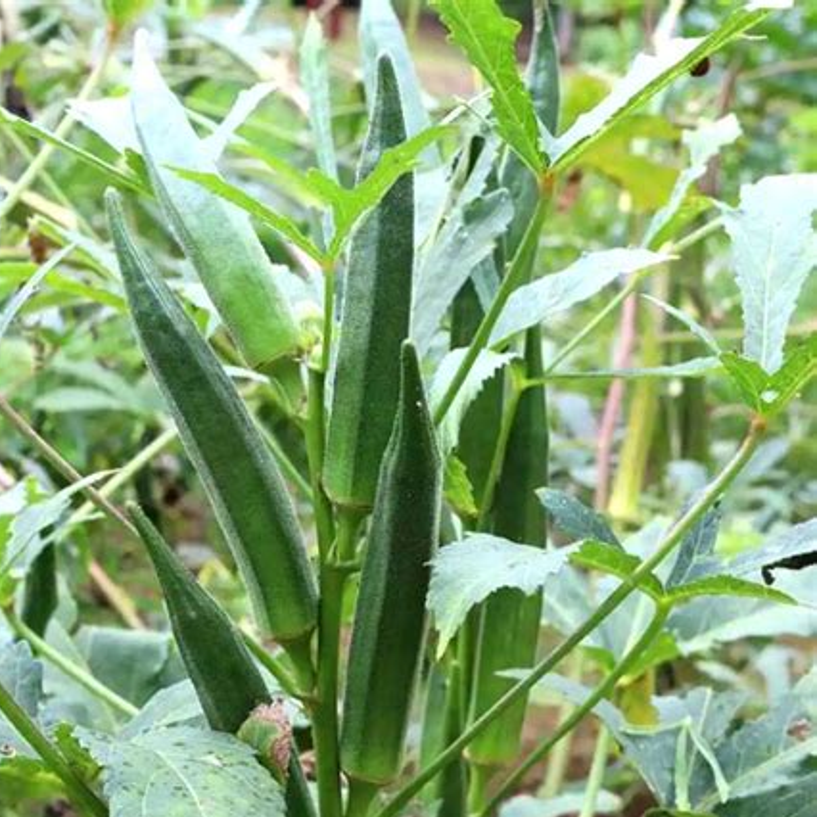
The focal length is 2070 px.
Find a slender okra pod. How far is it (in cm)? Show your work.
Location: (223, 453)
Opposite edges: (108, 192), (307, 687)
Span in pixels = √((307 - 108)² + (687 - 192)²) = 534 px
Real span ≈ 15.3 cm
Distance from the camera = focal length × real span / span in pixels = 2070 × 15.3 / 534 = 59.3 cm
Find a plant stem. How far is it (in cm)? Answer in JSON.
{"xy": [578, 631], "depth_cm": 58.0}
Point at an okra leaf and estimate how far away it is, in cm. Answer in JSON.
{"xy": [45, 139], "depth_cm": 58.6}
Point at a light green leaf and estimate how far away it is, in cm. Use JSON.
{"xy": [192, 804], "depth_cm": 52.3}
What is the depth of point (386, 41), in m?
0.703
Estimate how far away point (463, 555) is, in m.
0.550
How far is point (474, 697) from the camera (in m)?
0.701
